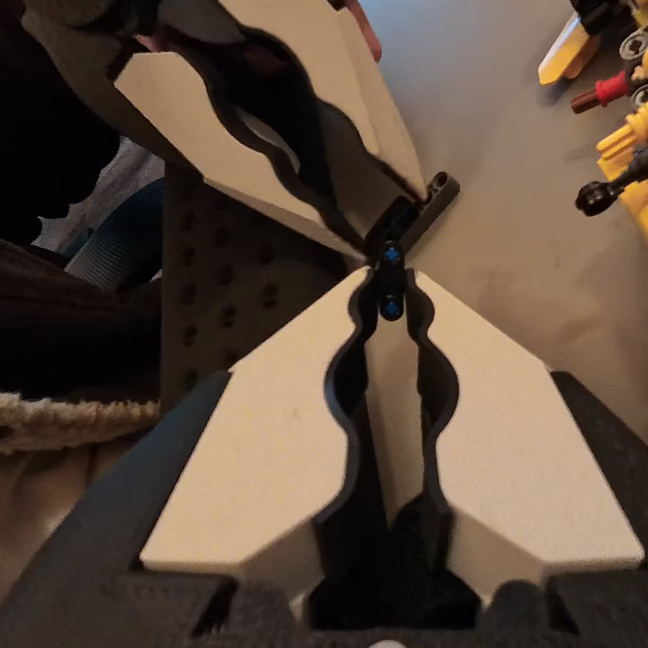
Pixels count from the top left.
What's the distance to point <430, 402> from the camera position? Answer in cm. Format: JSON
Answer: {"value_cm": 10.8}
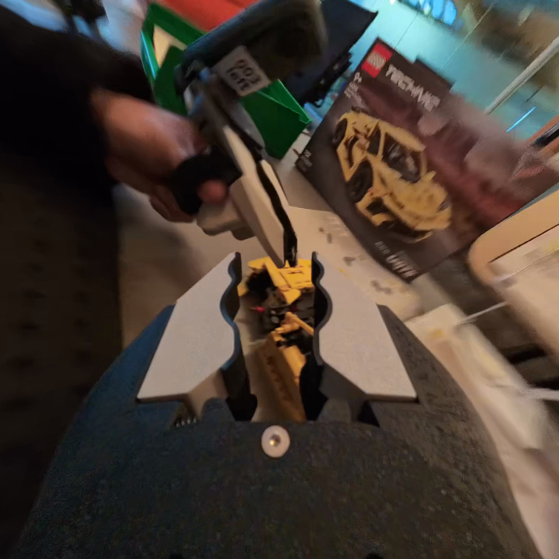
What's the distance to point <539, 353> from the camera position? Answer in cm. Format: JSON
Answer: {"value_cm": 139.0}
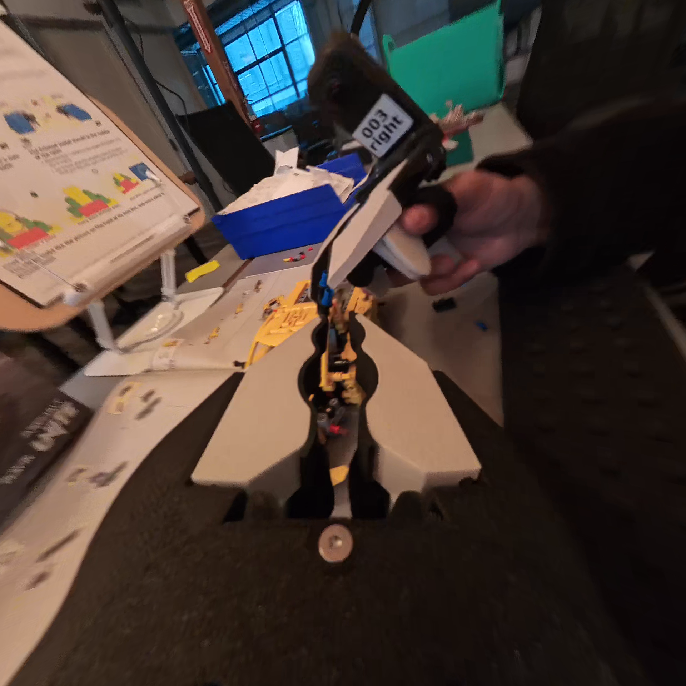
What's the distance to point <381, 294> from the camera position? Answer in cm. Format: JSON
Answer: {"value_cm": 22.0}
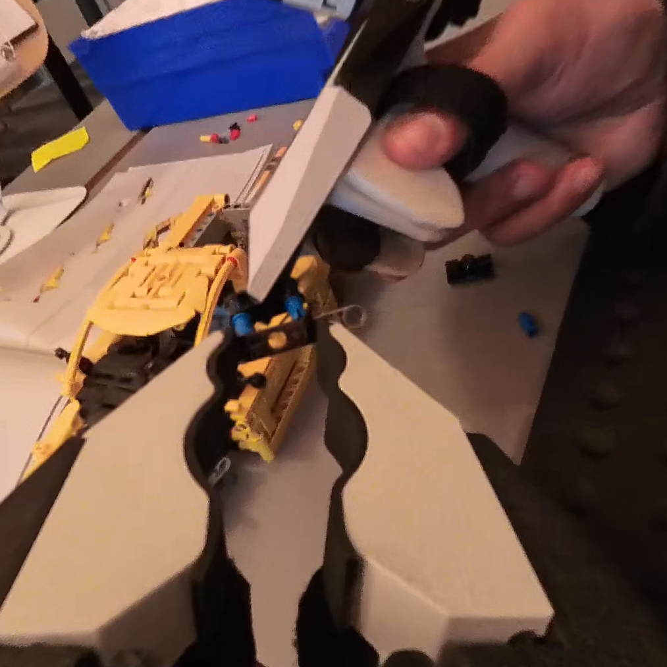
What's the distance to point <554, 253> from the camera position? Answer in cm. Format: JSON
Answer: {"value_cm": 29.9}
